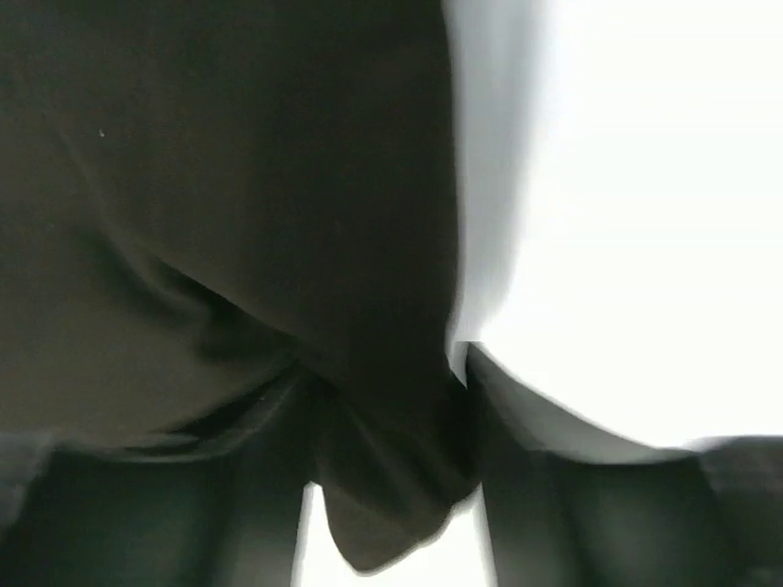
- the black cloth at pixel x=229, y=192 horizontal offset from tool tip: 4.3 centimetres left
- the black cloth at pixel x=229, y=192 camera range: 12.7 centimetres
